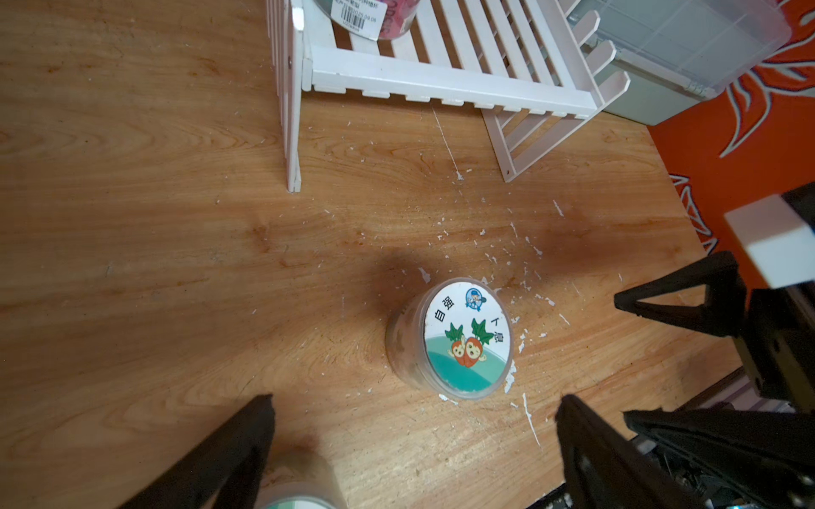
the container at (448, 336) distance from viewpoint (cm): 20.8
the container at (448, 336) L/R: right
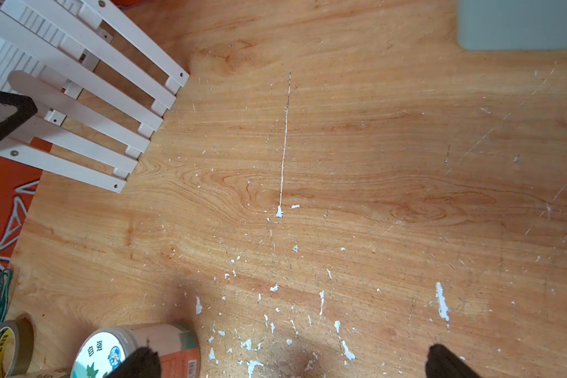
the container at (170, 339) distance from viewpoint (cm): 28.7
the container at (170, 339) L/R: left
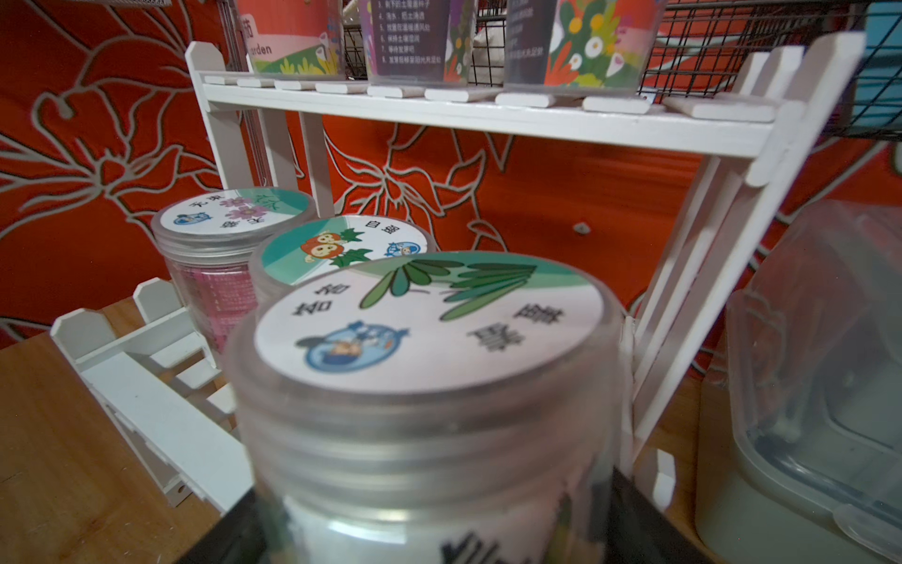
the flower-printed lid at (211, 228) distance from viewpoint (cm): 16.3
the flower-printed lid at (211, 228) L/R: left
